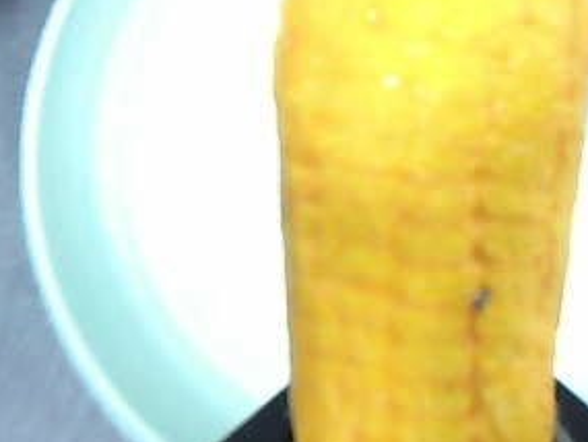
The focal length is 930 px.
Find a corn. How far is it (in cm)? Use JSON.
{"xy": [434, 52], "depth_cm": 8.7}
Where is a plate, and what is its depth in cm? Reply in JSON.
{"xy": [149, 155], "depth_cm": 25.2}
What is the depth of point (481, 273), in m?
0.09
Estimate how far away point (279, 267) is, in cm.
26.3
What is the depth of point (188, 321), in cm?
26.4
